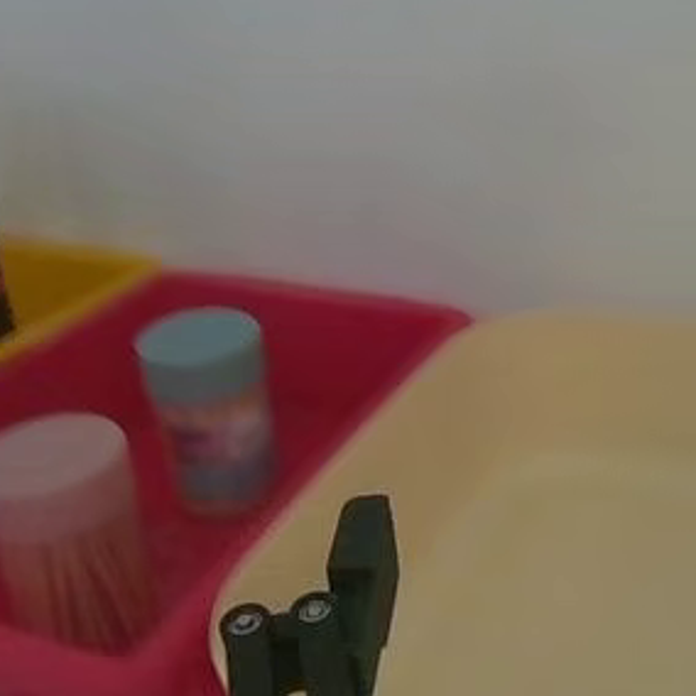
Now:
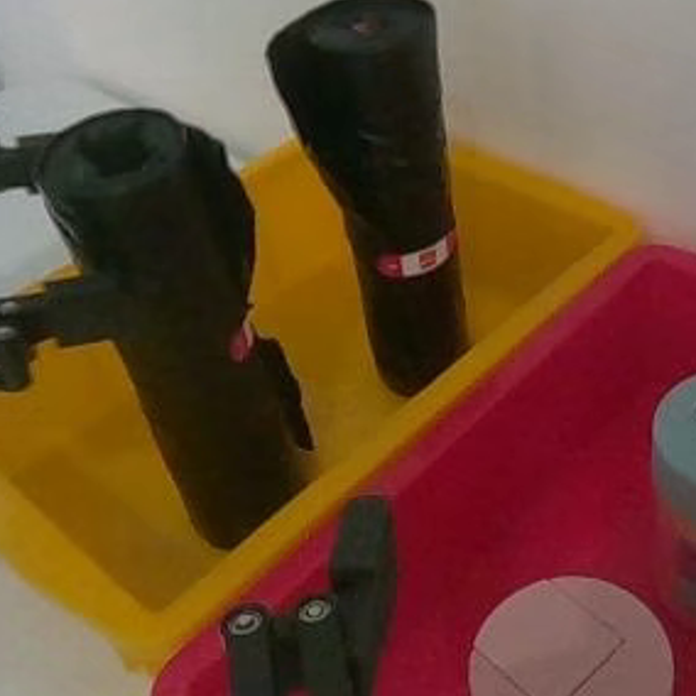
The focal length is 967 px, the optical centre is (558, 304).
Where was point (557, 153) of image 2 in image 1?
[94, 227]
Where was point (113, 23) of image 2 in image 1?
out of view
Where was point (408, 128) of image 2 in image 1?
out of view
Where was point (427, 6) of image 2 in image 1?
out of view
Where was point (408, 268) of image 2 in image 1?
out of view
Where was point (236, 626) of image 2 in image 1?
on the gripper
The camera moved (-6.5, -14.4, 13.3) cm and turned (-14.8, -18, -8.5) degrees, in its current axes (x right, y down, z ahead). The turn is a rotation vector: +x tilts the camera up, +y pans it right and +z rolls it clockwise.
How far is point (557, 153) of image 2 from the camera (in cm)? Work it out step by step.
Same point in image 1: (94, 227)
Lens distortion: small
With the camera's turn undone = (94, 227) rotated by (14.8, 18, 8.5) degrees = (446, -62)
Shift in y = -62 - 153 = -215 px
Pixels from centre = -62 - 304 = -366 px
Depth = (focal length * move down - pixels from centre * move ahead) / shift = (967 * (-14.4) - (-366) * 13.3) / (-215) = (-13924.8 - (-4867.8)) / (-215) = -9057 / (-215) = 42.1 cm
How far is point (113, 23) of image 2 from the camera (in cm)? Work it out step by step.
Same point in image 1: out of view, so can't triangulate
Depth ~ 59.7 cm
